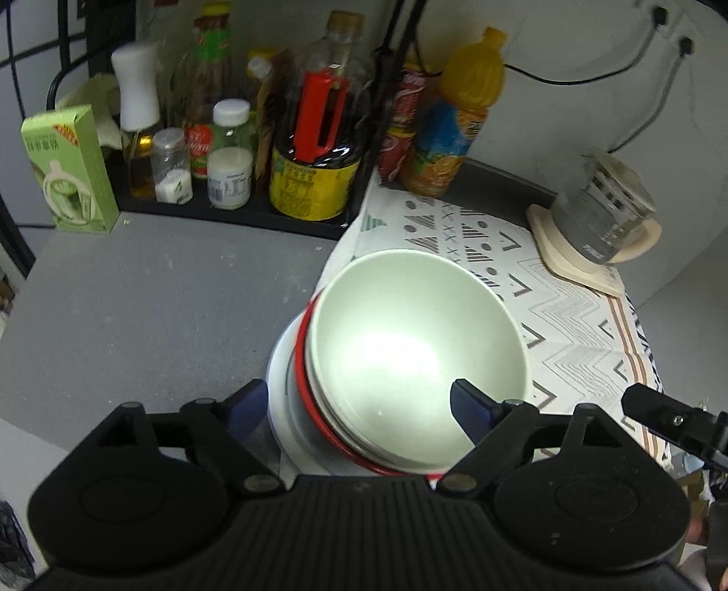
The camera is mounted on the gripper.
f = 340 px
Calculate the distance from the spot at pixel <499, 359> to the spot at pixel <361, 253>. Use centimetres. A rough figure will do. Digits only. 22
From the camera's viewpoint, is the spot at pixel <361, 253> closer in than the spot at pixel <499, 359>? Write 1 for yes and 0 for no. 0
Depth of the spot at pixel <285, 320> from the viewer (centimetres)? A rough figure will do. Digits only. 33
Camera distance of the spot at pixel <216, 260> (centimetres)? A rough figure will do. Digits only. 35
